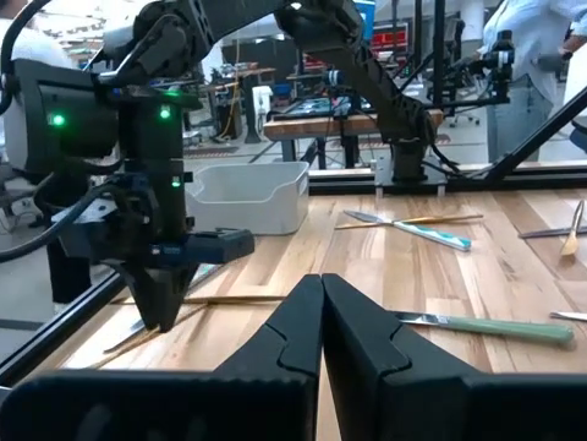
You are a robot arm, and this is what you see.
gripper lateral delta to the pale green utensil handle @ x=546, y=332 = Right: 20.7 centimeters
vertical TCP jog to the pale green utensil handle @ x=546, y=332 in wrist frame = Down: 14.4 centimeters
